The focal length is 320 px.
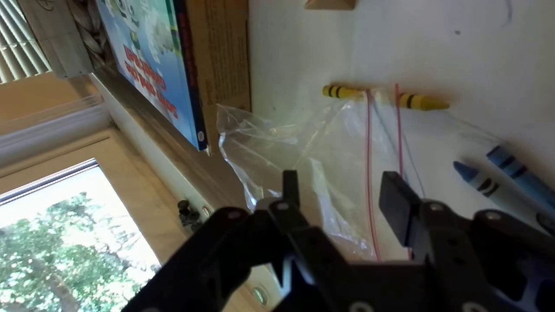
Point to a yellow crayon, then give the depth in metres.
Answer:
(425, 102), 0.170 metres

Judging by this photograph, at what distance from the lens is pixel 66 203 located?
0.482 metres

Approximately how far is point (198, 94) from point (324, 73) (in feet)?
0.361

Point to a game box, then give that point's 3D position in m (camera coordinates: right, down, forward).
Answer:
(227, 52), at (-0.043, -0.087, 0.264)

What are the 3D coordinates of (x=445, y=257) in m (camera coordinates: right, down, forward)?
(0.047, 0.028, 0.089)

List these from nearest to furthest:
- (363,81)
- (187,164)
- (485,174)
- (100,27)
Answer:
(485,174) < (363,81) < (187,164) < (100,27)

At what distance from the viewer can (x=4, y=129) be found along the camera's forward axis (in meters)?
0.465

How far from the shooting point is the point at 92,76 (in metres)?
0.534

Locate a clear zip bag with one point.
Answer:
(342,138)

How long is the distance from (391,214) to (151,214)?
353mm

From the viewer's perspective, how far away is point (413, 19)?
0.161m

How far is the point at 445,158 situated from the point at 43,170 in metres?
0.537

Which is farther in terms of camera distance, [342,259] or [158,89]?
[158,89]

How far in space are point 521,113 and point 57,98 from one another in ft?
2.009

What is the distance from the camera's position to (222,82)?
0.908 feet

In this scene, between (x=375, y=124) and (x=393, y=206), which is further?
(x=375, y=124)

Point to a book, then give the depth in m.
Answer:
(149, 82), 0.335 m

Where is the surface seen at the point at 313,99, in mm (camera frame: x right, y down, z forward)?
(26, -45, 245)

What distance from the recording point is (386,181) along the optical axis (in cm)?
15.9

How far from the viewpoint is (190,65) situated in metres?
0.249

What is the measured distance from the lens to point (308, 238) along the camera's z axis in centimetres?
9.7
